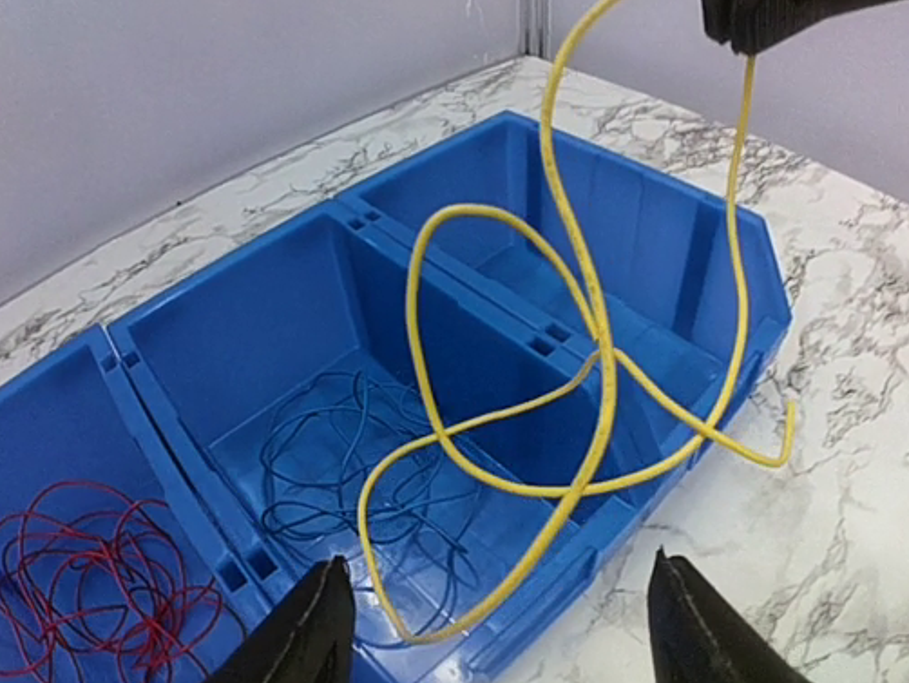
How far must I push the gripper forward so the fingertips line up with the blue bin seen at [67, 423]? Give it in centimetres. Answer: 14.4
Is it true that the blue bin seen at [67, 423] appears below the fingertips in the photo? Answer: no
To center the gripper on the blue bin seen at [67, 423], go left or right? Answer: left
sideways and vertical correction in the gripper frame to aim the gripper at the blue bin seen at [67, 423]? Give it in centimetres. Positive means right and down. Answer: [-22.8, 9.5]
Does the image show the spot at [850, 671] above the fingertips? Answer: no
